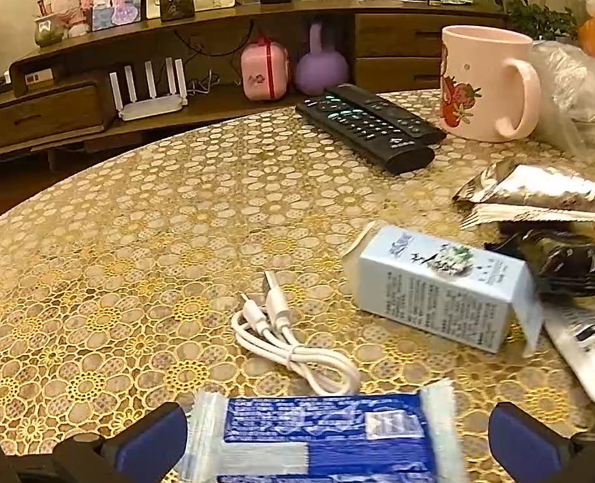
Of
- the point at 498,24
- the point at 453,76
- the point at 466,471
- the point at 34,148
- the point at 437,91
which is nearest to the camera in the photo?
the point at 466,471

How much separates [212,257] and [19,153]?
69.34 inches

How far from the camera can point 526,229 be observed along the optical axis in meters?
0.234

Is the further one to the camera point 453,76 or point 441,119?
point 441,119

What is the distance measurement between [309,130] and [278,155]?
61 mm

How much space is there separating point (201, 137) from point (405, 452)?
367mm

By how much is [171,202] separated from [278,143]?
4.71 inches

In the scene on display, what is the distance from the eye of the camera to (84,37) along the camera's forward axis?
1492 millimetres

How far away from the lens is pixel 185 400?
0.629 ft

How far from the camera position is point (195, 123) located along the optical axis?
1587mm

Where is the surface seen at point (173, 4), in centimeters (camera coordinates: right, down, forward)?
(-41.8, -78.6, 143.2)

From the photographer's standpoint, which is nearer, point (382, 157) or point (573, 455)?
point (573, 455)

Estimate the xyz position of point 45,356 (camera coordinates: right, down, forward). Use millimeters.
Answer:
(-130, 55, 219)

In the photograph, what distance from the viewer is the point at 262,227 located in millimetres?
302

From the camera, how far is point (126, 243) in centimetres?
30.2

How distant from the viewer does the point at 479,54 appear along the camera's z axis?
360 millimetres

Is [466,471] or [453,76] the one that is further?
[453,76]

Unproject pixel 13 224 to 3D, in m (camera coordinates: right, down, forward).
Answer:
(-0.231, -0.019, 0.347)

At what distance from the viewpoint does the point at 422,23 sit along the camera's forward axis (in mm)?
1401

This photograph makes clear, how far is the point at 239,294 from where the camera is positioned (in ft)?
0.814

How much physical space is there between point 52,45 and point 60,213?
5.078 feet

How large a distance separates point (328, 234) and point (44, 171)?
1710mm

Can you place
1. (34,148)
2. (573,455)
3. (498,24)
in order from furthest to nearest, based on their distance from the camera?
(34,148), (498,24), (573,455)
